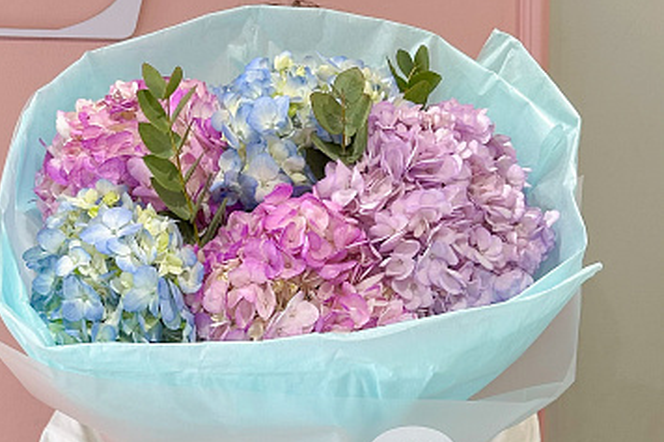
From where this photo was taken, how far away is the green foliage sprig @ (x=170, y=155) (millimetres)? About 1503 millimetres.
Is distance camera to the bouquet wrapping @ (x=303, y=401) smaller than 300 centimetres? Yes.
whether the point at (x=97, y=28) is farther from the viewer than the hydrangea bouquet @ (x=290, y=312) Yes.
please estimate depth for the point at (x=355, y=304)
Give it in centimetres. 146.5 centimetres.
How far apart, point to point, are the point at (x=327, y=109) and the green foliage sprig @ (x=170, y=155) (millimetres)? My estimate is 139 millimetres.
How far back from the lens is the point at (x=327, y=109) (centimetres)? Maybe 152.4 centimetres.
